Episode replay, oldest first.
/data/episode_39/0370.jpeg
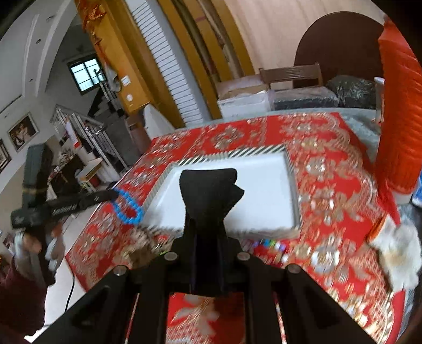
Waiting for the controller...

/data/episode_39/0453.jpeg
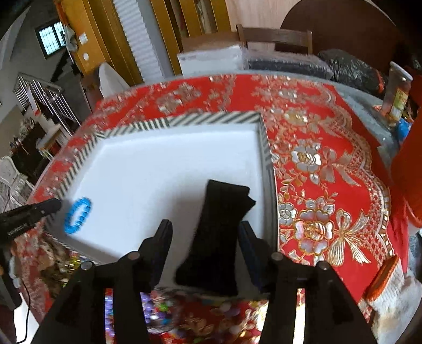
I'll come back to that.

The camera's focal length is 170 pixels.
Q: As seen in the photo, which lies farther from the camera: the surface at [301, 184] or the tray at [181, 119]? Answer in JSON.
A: {"estimate": "tray at [181, 119]"}
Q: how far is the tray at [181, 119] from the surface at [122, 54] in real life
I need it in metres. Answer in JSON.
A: {"estimate_m": 1.129}
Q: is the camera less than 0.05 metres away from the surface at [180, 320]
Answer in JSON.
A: {"estimate": false}
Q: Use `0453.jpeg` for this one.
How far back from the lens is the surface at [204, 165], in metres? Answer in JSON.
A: {"estimate_m": 0.219}
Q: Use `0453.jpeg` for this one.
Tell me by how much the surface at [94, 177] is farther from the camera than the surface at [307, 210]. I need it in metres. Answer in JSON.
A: {"estimate_m": 0.092}
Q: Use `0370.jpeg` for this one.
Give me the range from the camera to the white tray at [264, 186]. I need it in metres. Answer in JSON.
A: {"estimate_m": 0.330}
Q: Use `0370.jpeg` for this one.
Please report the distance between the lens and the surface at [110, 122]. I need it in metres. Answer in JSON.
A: {"estimate_m": 3.087}
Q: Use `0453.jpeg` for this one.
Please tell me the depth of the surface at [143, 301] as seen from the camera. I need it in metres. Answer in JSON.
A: {"estimate_m": 0.114}
